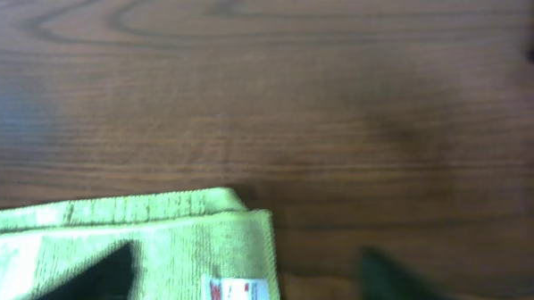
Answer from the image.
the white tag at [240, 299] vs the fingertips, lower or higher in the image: lower
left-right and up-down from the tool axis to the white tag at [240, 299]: left: 0.003 metres; down: 0.066 metres
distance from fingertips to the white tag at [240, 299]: 0.078 metres
